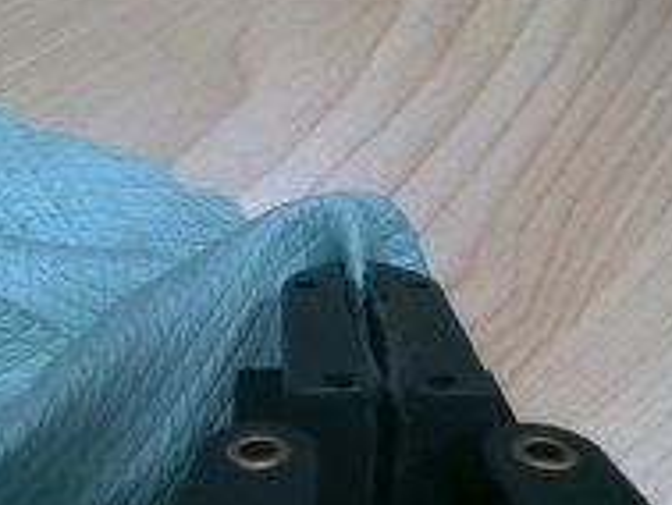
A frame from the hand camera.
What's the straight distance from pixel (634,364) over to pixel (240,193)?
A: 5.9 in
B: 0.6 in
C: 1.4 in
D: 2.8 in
D: 2.8 in
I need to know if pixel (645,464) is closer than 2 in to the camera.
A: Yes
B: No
B: No
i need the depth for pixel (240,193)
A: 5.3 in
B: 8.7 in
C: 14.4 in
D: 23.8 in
A: 5.3 in
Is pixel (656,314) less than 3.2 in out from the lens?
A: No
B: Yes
A: No
